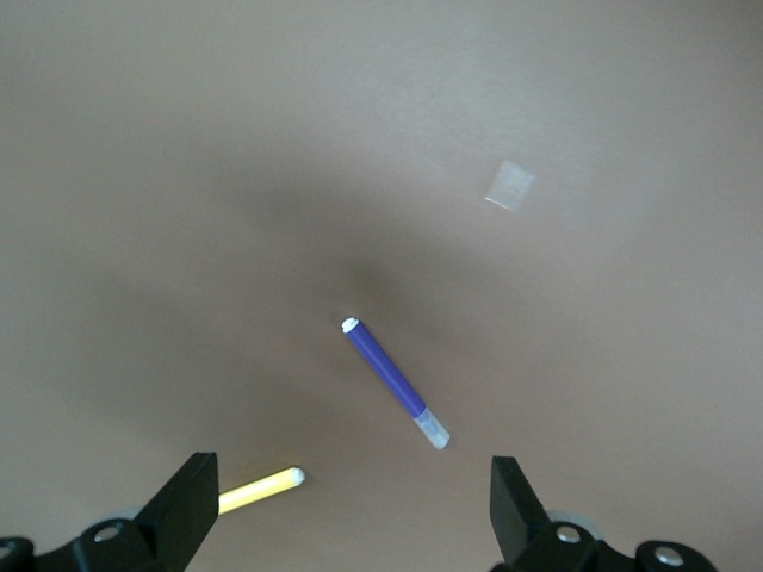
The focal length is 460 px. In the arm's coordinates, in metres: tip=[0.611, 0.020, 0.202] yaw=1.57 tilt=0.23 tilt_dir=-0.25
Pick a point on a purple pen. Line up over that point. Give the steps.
Purple pen: pixel (353, 328)
Going straight down, the gripper lands at: (386, 290)
Error right in the image ≈ -0.026 m
Error up in the image ≈ -0.029 m
Image right, in the arm's axes = (cos(yaw), sin(yaw)) = (cos(1.57), sin(1.57)) = (0.001, 1.000)
Image up, in the arm's axes = (-sin(yaw), cos(yaw)) = (-1.000, 0.001)
Move = error right * image right + error up * image up = -0.026 * (0.001, 1.000) + (-0.029) * (-1.000, 0.001) = (0.029, -0.026) m
Target = tip + move = (0.611, 0.020) + (0.029, -0.026) = (0.640, -0.006) m
Distance to move = sqrt(0.029^2 + (-0.026)^2) = 0.039 m
Lined up to begin with (within 0.02 m)? 0.039 >= 0.02, so no
